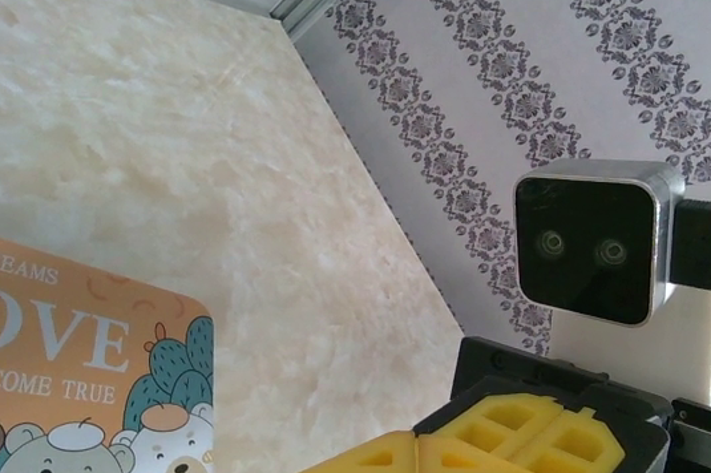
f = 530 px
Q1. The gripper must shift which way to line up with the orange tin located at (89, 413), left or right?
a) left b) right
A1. a) left

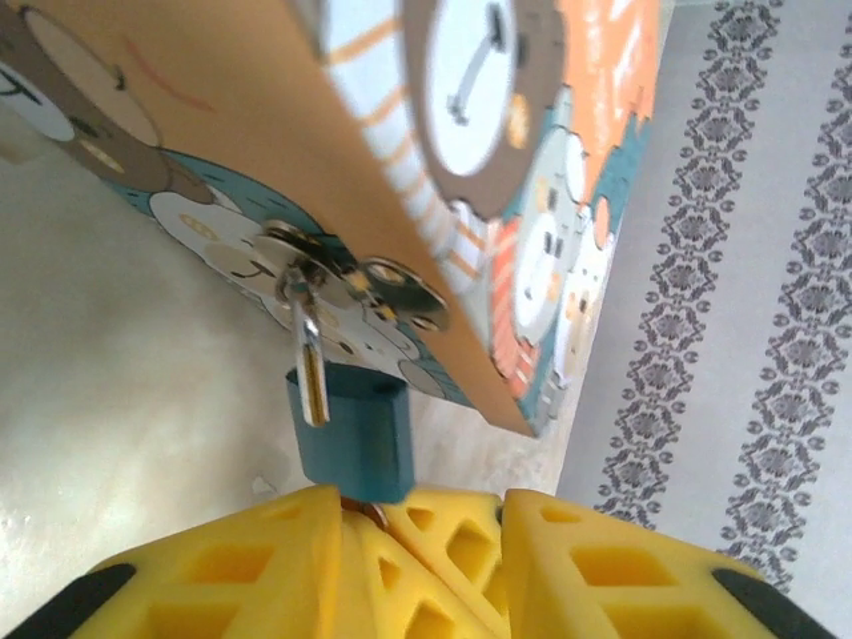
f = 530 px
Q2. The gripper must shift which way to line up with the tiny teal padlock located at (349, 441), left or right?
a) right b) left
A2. b) left

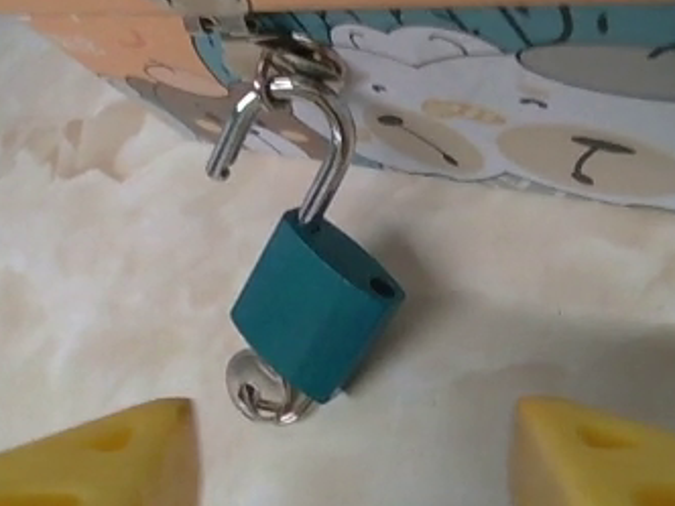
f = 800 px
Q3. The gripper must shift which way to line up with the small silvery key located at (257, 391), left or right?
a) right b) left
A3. b) left

